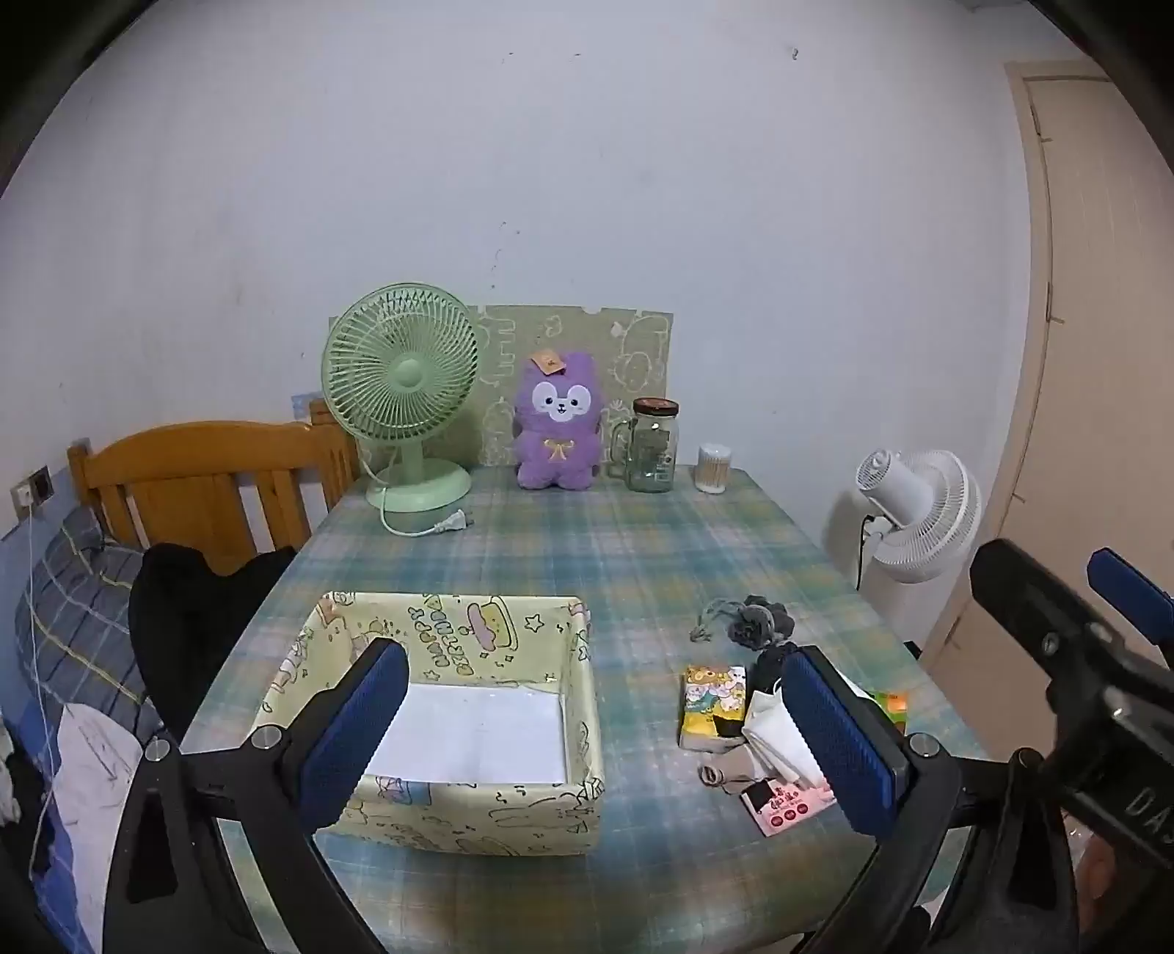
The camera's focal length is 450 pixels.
Depth check: which is nearer the camera, the yellow patterned box located at (458, 641) or the green desk fan located at (401, 352)? The yellow patterned box.
Hey, how wide's the purple plush toy located at (560, 405)? Round it. 5 inches.
Give me the range from the camera to the white floor fan located at (927, 498). Round it. 28 inches.
